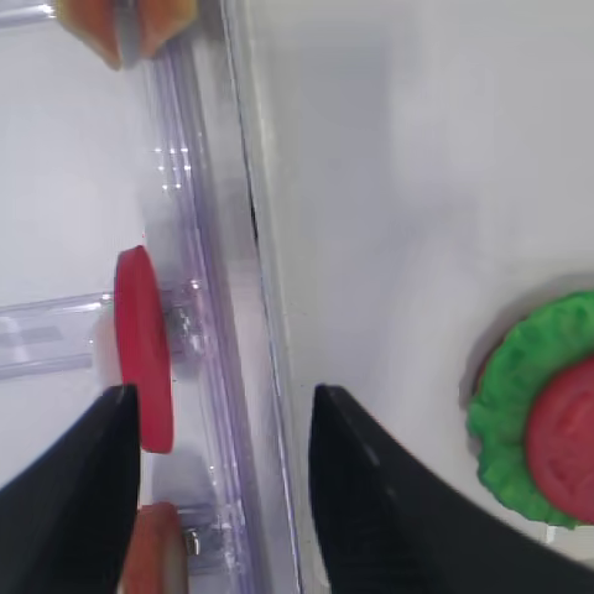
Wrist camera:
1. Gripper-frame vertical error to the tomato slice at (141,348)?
Down 2.9 centimetres.
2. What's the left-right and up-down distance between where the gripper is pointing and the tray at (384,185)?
Right 7.2 centimetres, up 0.7 centimetres.
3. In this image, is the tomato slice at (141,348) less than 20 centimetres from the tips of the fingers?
Yes.
